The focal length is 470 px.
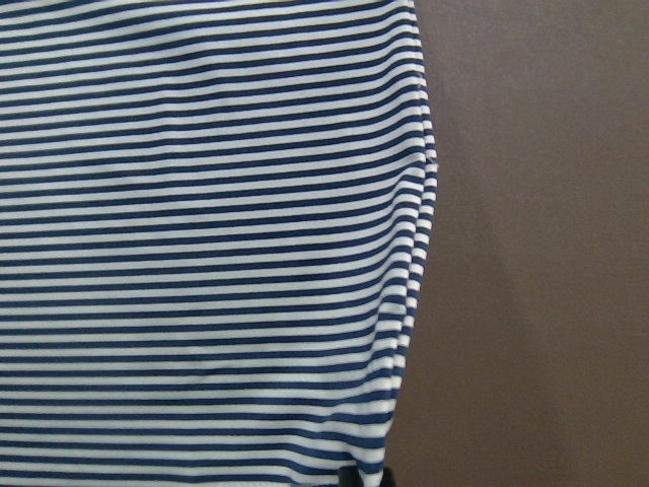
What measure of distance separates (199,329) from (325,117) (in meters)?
0.10

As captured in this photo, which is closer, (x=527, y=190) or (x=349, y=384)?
(x=349, y=384)

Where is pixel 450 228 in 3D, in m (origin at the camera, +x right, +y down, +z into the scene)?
(0.052, -0.006, 0.196)

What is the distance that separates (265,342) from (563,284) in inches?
4.84

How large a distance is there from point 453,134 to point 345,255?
0.07 meters

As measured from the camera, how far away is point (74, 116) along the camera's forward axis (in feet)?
0.72

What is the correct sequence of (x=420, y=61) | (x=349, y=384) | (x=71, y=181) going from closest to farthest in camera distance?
(x=349, y=384), (x=420, y=61), (x=71, y=181)

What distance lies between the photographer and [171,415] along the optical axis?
18.7 centimetres

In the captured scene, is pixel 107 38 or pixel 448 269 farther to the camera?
pixel 107 38

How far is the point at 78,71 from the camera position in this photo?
22.5 centimetres

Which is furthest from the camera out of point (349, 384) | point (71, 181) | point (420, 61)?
point (71, 181)

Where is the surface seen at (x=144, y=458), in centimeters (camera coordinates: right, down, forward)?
(-7.2, 8.6, 18.6)

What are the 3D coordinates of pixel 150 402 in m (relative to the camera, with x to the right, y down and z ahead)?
(-0.071, 0.065, 0.190)

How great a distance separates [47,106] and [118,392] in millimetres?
139

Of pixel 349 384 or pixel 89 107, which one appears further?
pixel 89 107

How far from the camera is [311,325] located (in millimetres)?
185

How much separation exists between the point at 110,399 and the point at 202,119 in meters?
0.13

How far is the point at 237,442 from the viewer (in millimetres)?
179

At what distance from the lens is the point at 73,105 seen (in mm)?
222

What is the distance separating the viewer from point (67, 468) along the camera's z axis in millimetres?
189

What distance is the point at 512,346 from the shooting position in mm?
191

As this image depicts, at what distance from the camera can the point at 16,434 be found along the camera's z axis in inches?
7.65

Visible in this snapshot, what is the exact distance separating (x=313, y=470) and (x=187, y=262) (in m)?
0.10
